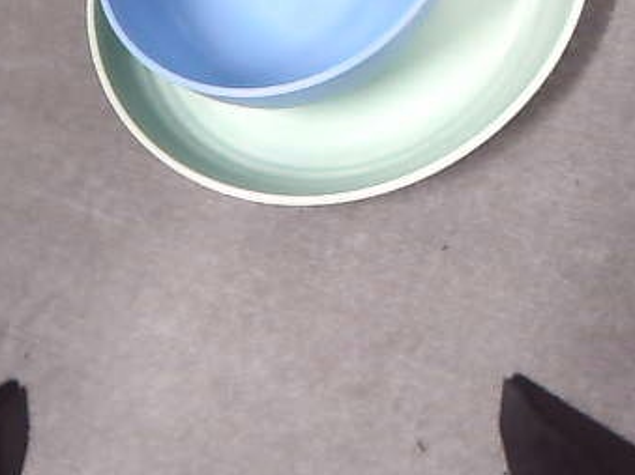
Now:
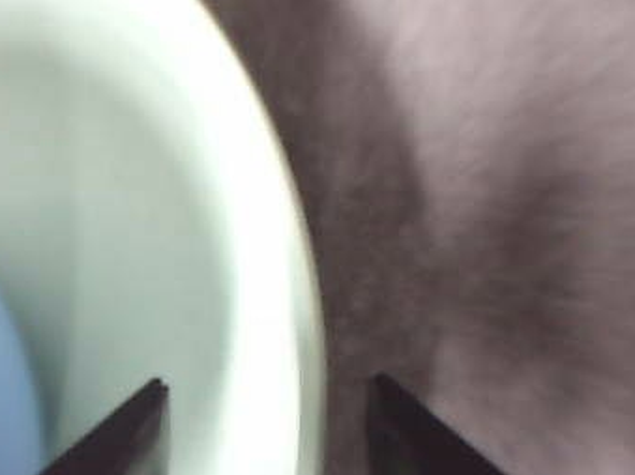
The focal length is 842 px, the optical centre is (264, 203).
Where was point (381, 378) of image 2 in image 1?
on the gripper
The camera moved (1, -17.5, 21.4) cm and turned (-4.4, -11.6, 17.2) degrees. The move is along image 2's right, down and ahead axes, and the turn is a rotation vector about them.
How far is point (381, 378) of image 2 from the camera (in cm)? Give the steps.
Same point in image 1: it moves with the camera, so can't triangulate
Depth by eye ≈ 12.1 cm
